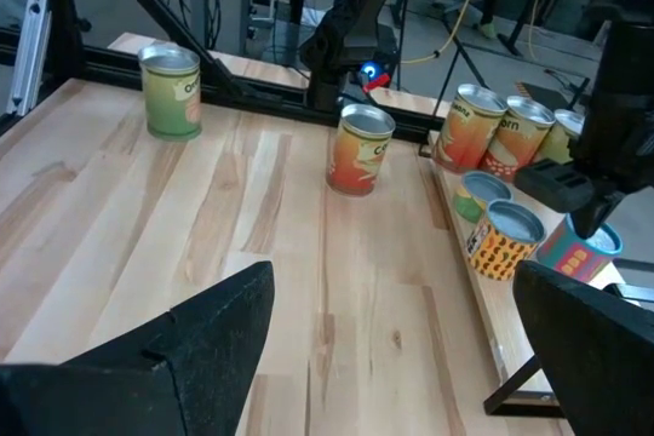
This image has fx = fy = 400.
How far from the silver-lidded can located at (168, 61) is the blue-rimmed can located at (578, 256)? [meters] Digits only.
0.507
